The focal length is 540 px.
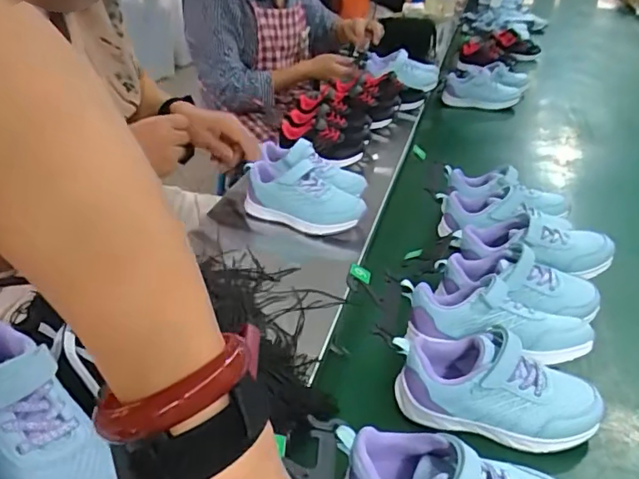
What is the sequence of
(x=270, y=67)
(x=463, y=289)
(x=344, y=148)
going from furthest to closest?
(x=270, y=67)
(x=344, y=148)
(x=463, y=289)

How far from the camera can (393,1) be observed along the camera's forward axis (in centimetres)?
221.9

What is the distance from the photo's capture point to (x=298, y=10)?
1.25 metres

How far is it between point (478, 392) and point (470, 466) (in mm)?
90

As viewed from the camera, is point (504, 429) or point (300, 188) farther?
point (300, 188)

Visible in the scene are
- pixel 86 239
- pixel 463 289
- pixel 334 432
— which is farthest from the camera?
pixel 463 289

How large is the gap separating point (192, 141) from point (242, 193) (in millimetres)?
114

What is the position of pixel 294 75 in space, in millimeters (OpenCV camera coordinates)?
(-57, -368, 1206)

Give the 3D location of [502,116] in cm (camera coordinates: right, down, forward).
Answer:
(40.1, -26.9, 117.9)

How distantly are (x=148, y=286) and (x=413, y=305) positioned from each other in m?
0.38

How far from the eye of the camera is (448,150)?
1211mm

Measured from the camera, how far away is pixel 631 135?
1295 millimetres

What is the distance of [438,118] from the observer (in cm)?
125.8

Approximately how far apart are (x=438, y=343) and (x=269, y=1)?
0.92 meters

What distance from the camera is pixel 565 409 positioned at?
46.6cm

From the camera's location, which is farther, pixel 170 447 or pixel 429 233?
pixel 429 233

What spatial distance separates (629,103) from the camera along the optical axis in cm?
140.8

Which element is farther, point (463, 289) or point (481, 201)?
point (481, 201)

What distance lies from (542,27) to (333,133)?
1543 millimetres

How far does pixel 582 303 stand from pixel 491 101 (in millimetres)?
771

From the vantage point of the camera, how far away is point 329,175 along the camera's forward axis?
2.527 ft

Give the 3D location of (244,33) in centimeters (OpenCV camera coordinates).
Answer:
(-16.3, -44.5, 116.4)

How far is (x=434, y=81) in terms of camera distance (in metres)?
1.24
